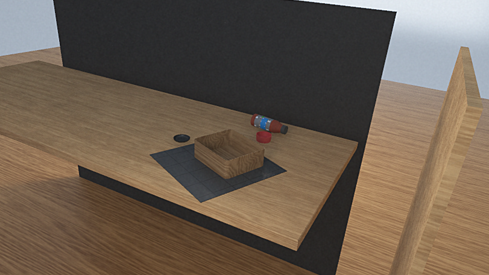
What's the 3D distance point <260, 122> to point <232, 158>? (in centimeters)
Approximately 24.2 centimeters.
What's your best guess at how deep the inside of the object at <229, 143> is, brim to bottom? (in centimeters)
Approximately 5.3 centimeters.
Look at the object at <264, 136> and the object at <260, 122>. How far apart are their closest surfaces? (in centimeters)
Approximately 3.2 centimeters.
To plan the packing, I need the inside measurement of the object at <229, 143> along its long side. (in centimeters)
Approximately 15.6 centimeters.
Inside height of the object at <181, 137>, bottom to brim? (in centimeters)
Approximately 0.7 centimeters.
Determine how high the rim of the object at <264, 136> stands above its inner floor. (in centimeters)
Approximately 1.6 centimeters.
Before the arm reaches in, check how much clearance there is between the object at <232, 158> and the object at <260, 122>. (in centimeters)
Approximately 16.3 centimeters.
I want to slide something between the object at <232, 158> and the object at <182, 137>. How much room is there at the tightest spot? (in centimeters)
Approximately 8.3 centimeters.
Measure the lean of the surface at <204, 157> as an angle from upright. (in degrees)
Approximately 0°.
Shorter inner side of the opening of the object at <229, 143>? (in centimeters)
Approximately 13.6 centimeters.
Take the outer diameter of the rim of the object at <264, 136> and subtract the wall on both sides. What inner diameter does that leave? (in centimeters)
Approximately 4.7 centimeters.
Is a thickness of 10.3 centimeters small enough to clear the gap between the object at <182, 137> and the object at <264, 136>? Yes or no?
Yes.
